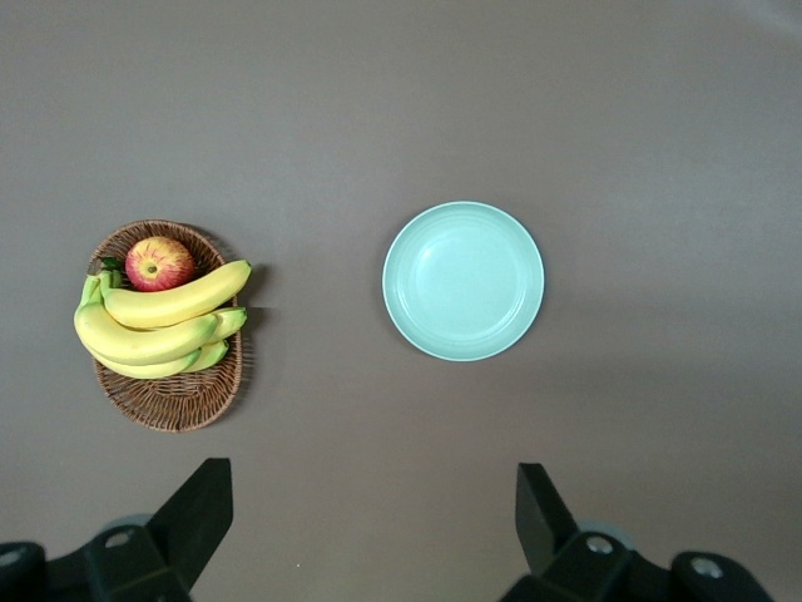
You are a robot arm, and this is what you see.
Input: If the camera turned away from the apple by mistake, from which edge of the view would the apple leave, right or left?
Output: Left
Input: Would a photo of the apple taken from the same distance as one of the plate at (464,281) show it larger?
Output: No
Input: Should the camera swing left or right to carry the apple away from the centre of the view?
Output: Right
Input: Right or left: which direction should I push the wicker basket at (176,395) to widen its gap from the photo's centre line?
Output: Left
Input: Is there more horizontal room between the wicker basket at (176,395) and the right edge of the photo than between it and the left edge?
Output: Yes
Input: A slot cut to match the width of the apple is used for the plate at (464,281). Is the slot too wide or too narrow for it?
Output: Too narrow
